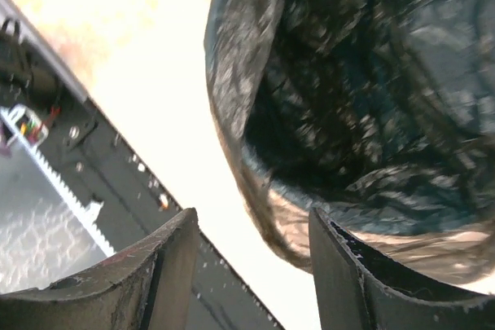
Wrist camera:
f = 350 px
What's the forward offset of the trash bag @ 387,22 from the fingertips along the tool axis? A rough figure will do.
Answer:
Around 16 centimeters forward.
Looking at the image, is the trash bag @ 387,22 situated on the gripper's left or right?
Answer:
right
